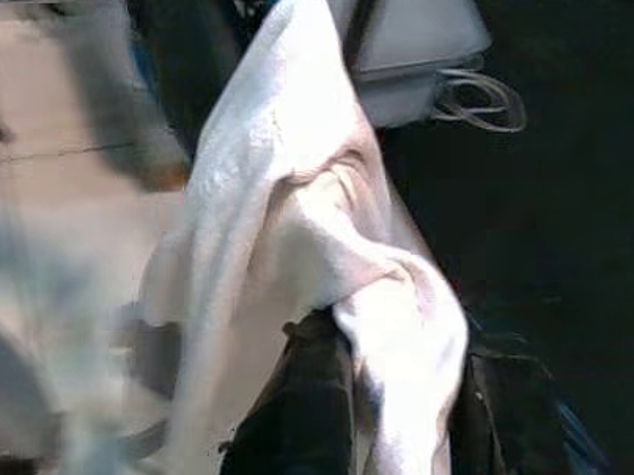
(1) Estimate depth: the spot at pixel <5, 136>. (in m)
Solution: Roughly 1.074 metres from the viewpoint.
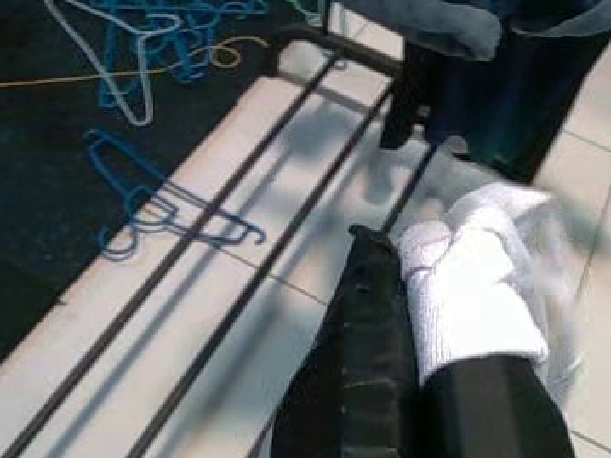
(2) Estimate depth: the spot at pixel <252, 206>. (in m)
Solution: Roughly 1.077 metres from the viewpoint.
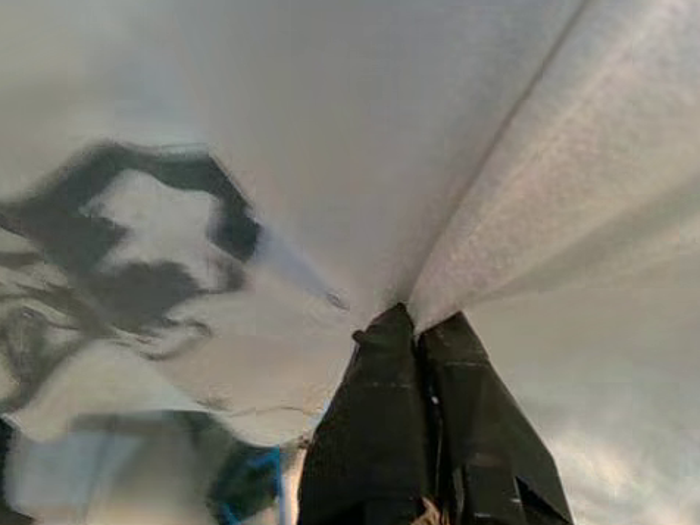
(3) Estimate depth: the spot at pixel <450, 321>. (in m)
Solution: Roughly 0.084 metres from the viewpoint.
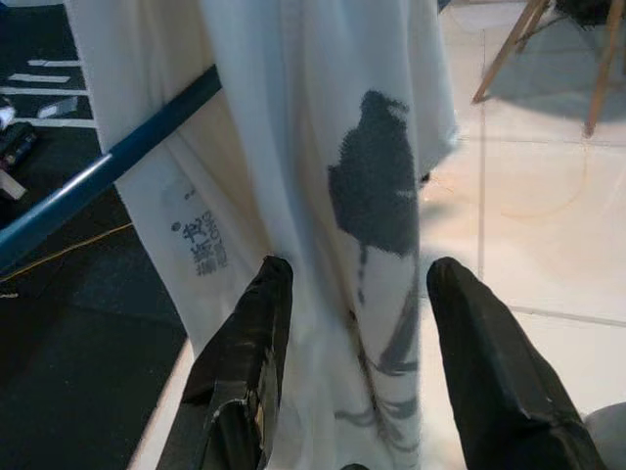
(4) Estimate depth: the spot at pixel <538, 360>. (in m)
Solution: Roughly 0.067 metres from the viewpoint.
